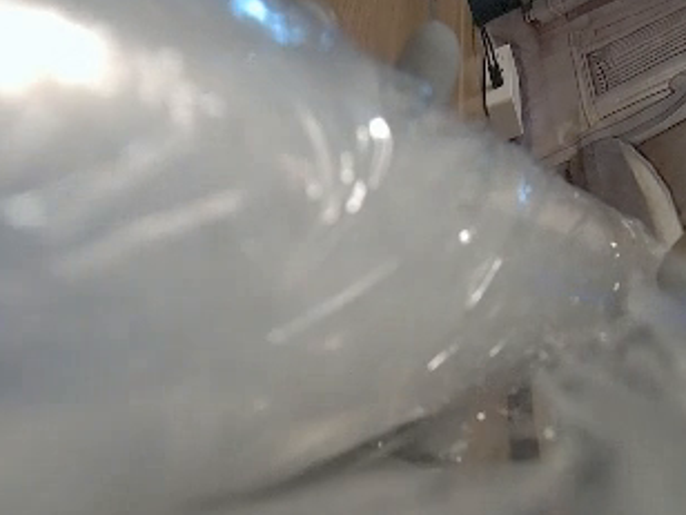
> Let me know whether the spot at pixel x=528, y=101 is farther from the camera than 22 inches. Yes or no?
yes
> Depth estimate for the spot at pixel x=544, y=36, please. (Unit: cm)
94.1 centimeters
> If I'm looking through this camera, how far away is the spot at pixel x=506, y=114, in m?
0.804 meters
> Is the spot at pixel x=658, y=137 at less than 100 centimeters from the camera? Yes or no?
yes
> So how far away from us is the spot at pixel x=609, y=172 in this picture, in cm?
63.7 centimeters
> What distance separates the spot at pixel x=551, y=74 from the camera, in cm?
86.0 centimeters
